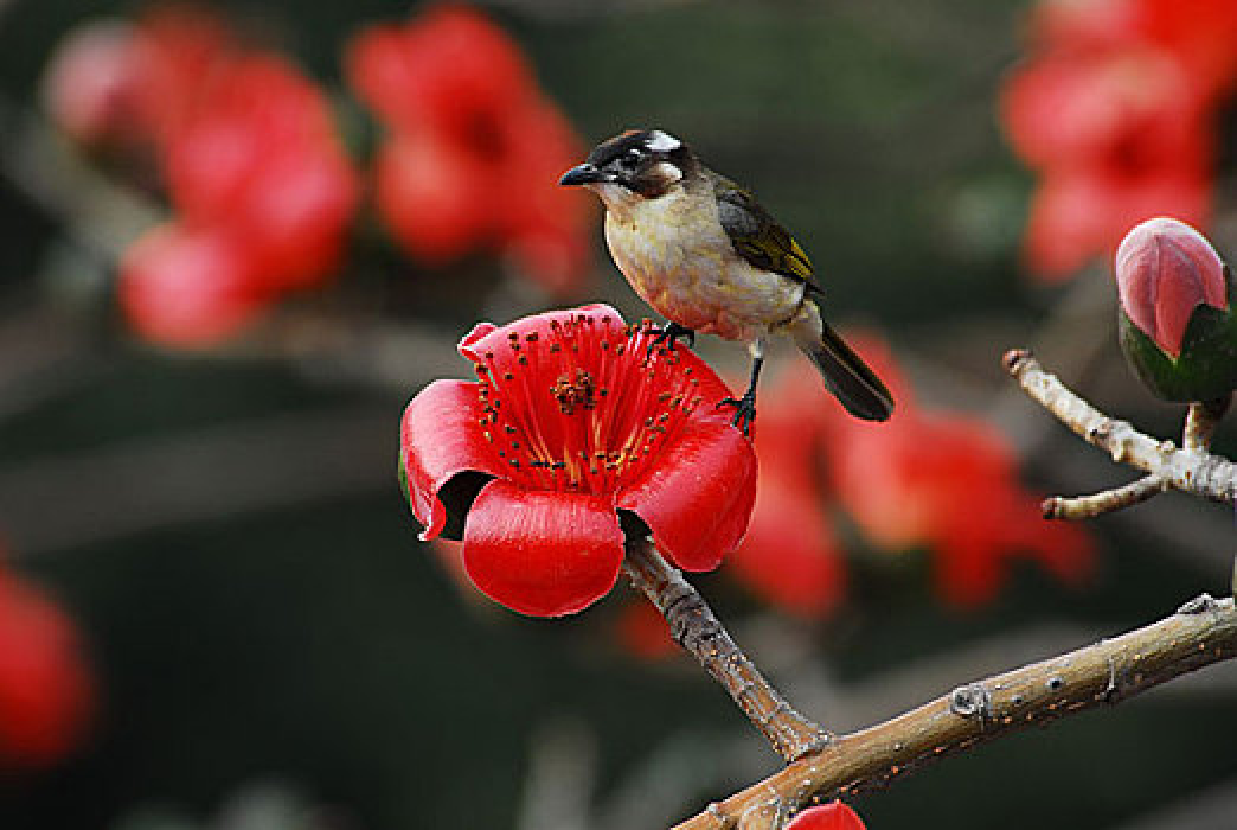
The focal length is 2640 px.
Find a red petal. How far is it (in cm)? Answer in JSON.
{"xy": [529, 326], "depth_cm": 98.7}
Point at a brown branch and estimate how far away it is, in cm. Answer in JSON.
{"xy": [721, 653], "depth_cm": 88.8}
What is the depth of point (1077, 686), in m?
0.833
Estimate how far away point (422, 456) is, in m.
0.916
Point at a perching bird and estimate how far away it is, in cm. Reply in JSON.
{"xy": [716, 262], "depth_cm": 101.7}
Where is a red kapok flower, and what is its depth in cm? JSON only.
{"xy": [577, 458], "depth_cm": 99.4}
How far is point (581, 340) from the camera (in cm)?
99.6
